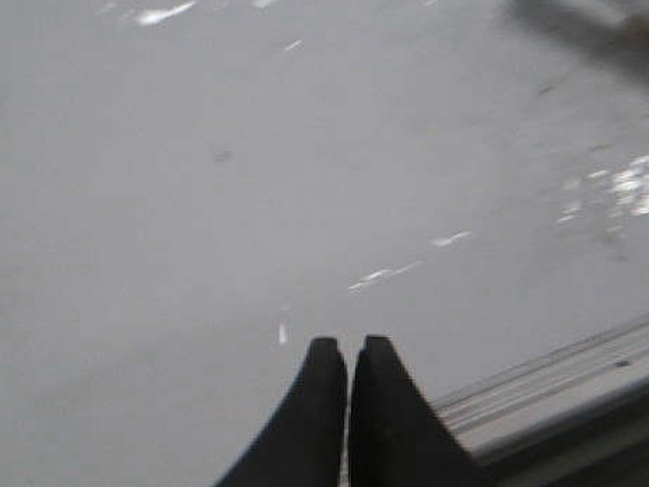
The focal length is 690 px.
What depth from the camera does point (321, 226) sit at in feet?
0.703

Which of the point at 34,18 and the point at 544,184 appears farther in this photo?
the point at 544,184

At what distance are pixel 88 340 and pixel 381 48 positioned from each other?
0.127m

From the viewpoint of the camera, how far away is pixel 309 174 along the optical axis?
0.215 meters

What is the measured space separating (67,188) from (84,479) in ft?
0.263

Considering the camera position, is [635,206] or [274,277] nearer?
[274,277]

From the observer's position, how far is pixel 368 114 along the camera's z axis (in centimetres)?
22.1

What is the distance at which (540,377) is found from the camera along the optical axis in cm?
22.1

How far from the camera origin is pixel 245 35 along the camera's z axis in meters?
0.215

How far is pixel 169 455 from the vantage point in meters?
0.200

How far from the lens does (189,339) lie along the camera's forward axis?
20.4 centimetres

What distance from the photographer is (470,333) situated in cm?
21.9

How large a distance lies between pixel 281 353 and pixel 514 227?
86 millimetres

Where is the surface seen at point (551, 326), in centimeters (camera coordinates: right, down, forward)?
(7.4, 2.7, 22.5)

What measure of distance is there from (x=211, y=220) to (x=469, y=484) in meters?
0.146

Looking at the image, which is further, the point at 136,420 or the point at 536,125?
the point at 536,125

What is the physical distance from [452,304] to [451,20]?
96 millimetres

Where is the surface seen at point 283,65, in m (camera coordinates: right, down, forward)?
(-0.013, -0.057, 0.217)

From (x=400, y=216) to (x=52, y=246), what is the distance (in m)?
0.104

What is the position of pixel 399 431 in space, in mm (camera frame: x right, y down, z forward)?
(9, 22, 85)

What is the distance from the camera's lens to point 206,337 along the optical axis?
205 mm
